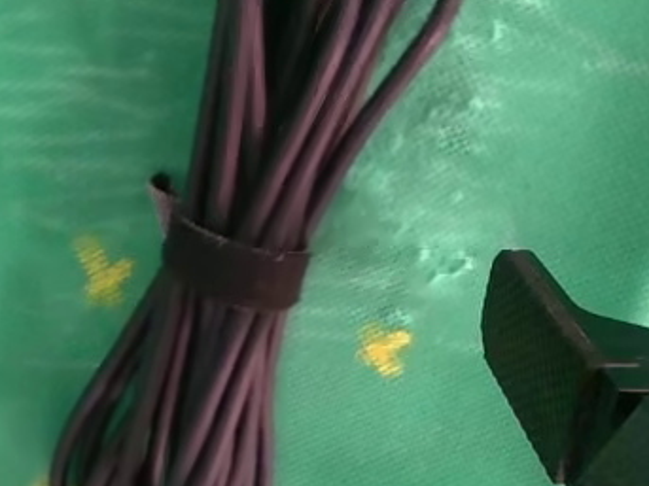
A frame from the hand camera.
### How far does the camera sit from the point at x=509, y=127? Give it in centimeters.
17.4 cm

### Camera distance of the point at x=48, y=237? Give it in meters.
0.169 m

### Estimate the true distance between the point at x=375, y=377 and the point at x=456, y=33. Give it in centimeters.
7.6 cm

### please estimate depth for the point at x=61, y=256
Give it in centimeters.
17.1 cm

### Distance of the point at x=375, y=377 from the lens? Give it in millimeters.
189 mm

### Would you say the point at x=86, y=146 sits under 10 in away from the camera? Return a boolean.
True

